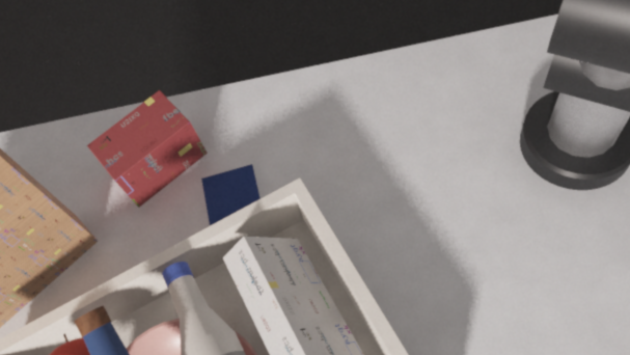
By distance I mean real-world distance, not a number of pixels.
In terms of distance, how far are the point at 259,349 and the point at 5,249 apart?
30.4 cm

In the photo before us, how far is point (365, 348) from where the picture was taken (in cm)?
66.3

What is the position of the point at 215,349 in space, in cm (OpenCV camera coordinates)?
(-9.6, 16.5, 58.2)

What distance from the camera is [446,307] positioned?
0.676 m

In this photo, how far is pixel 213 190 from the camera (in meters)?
0.778

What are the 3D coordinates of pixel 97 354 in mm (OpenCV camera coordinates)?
(-201, 163, 549)

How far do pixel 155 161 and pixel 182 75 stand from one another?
117.6cm

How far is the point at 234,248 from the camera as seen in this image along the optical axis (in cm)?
64.6

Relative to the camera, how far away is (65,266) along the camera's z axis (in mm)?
751

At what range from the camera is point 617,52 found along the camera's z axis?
40.6 centimetres

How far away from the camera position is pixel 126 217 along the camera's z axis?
2.560 ft

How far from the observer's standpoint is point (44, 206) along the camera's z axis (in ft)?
2.164

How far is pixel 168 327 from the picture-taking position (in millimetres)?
665

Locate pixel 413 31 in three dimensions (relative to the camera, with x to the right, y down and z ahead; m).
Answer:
(0.289, -0.431, 1.822)
